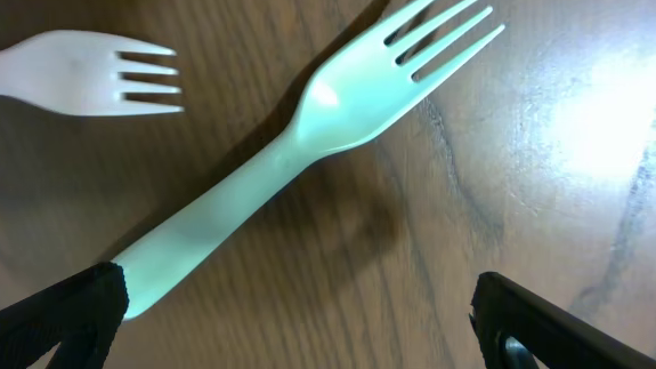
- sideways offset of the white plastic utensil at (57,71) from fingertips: Left: 76 mm.
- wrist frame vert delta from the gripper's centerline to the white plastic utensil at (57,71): Up: 49 mm.
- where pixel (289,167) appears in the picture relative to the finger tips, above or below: Above.
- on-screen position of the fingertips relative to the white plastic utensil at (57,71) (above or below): Below.
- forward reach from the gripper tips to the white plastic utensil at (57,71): 45 mm.
